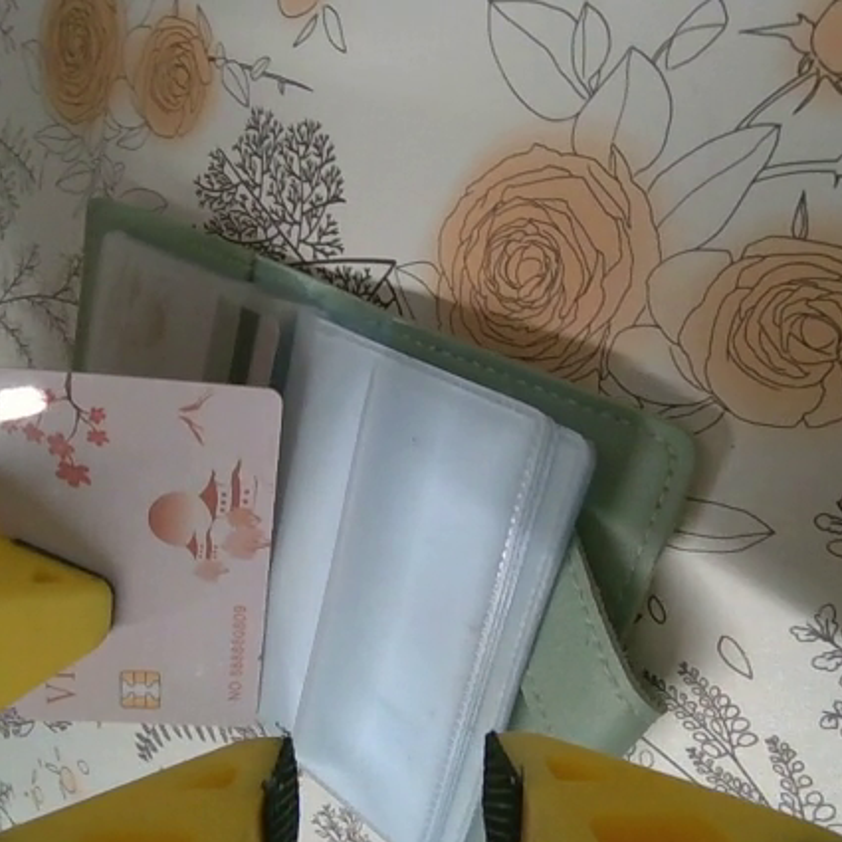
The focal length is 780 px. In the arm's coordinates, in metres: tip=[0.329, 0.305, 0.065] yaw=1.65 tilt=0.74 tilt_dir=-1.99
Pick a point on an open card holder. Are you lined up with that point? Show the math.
Open card holder: pixel (634, 537)
Spot straight below the gripper: (545, 672)
Error right in the picture ~ 0.011 m
Error up in the picture ~ 0.021 m
Picture right, in the arm's axes = (cos(yaw), sin(yaw)) = (cos(1.65), sin(1.65)) = (-0.079, 0.997)
Picture up, in the arm's axes = (-sin(yaw), cos(yaw)) = (-0.997, -0.079)
Move = error right * picture right + error up * picture up = 0.011 * (-0.079, 0.997) + 0.021 * (-0.997, -0.079) = (-0.022, 0.009) m
Target = tip + move = (0.329, 0.305) + (-0.022, 0.009) = (0.307, 0.314) m
Distance to move = sqrt((-0.022)**2 + 0.009**2) = 0.024 m
Lined up (within 0.02 m)? 0.024 >= 0.02, so no
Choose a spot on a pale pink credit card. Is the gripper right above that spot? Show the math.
Pale pink credit card: pixel (169, 524)
Spot straight below the gripper: (545, 672)
Error right in the picture ~ -0.074 m
Error up in the picture ~ 0.020 m
Picture right, in the arm's axes = (cos(yaw), sin(yaw)) = (cos(1.65), sin(1.65)) = (-0.079, 0.997)
Picture up, in the arm's axes = (-sin(yaw), cos(yaw)) = (-0.997, -0.079)
Move = error right * picture right + error up * picture up = -0.074 * (-0.079, 0.997) + 0.020 * (-0.997, -0.079) = (-0.014, -0.075) m
Target = tip + move = (0.329, 0.305) + (-0.014, -0.075) = (0.315, 0.230) m
Distance to move = sqrt((-0.014)**2 + (-0.075)**2) = 0.076 m
Lined up (within 0.02 m)? 0.076 >= 0.02, so no
